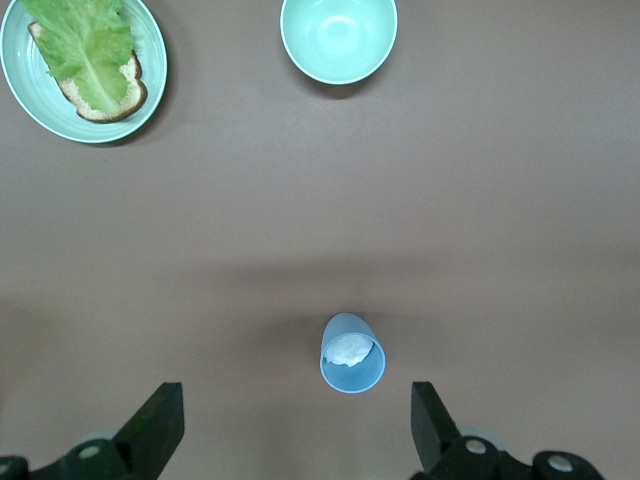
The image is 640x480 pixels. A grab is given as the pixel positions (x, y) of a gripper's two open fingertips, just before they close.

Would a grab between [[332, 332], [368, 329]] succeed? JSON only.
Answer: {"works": false, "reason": "too_narrow"}

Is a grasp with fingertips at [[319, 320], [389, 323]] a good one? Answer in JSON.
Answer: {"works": false, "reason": "slips"}

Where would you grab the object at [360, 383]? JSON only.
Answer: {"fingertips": [[316, 341], [378, 329]]}

